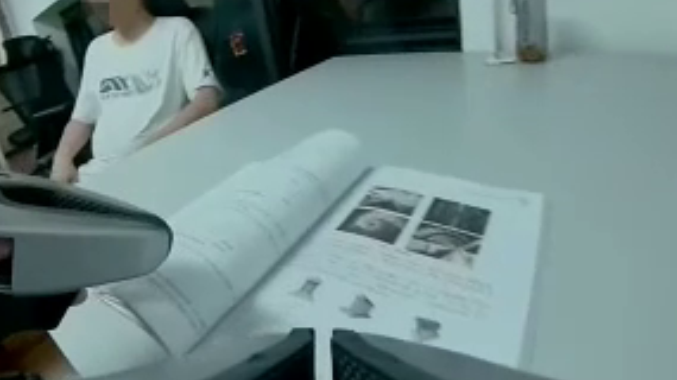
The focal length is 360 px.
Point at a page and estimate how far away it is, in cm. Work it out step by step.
Location: (421, 257)
Edges: (300, 245), (533, 279)
Apparent span = √((533 − 300)² + (279 − 245)²) = 235 px
True span ≈ 17.0 cm
Depth = focal length × true span / apparent span = 360 × 17.0 / 235 = 26.0 cm
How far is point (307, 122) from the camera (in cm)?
59.0
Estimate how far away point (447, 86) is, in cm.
63.3
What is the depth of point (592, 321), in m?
0.17
